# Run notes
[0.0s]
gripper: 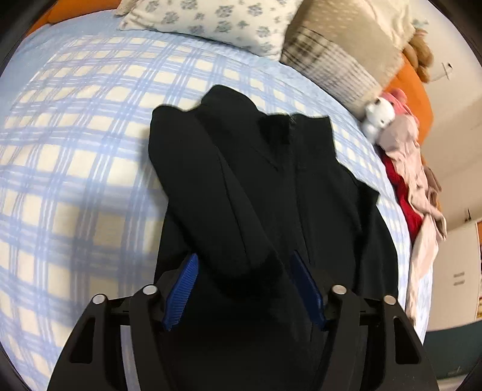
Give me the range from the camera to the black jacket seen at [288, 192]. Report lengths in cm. Roughly 17.8 cm
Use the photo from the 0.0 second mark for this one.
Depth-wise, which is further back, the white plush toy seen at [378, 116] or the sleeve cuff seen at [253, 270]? The white plush toy
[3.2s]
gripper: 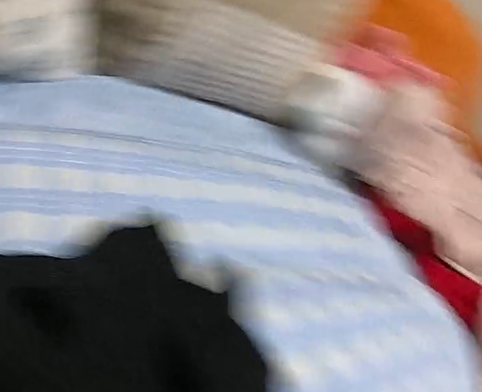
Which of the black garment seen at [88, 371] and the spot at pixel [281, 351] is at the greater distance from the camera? The spot at pixel [281, 351]
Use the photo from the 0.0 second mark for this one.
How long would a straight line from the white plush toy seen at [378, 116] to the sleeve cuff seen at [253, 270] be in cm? Roughly 61.2 cm
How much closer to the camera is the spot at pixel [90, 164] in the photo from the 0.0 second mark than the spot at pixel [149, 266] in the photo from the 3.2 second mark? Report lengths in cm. 16.7 cm
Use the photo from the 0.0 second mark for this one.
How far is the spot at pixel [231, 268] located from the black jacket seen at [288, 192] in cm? Roughly 9.4 cm
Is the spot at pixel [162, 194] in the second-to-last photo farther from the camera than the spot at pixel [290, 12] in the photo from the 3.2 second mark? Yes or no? No
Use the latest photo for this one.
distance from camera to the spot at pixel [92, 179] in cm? Roughly 38.9 cm
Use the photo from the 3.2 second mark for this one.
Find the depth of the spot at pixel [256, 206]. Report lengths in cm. Roughly 48.6 cm
